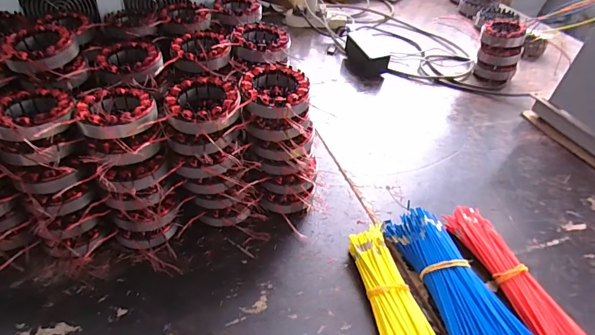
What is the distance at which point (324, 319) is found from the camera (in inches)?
17.45

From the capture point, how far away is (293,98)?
446 millimetres

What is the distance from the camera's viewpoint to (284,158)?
48.1 cm

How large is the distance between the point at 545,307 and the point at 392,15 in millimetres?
976

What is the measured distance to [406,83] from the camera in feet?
2.983

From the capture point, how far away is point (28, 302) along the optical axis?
41.8cm

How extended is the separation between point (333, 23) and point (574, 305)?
803mm

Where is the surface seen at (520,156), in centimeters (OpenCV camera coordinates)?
(39.4, -1.8, 72.4)

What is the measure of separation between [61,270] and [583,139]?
2.937ft

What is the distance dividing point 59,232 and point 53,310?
0.299 feet

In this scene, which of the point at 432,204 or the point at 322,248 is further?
the point at 432,204

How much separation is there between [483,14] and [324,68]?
1.951 ft

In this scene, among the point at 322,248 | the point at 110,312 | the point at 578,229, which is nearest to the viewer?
the point at 110,312

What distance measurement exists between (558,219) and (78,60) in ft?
2.372

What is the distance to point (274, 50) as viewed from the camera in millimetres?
552

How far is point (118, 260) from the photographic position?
476 mm

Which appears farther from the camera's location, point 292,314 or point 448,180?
point 448,180

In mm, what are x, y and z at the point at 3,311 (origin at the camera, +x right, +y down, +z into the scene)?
(-344, 168, 411)

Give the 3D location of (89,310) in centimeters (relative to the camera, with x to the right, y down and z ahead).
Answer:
(-24.3, 16.7, 41.9)

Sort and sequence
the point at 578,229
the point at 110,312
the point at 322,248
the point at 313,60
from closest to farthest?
1. the point at 110,312
2. the point at 322,248
3. the point at 578,229
4. the point at 313,60

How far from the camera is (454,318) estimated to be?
437mm

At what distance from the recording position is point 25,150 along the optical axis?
15.32 inches
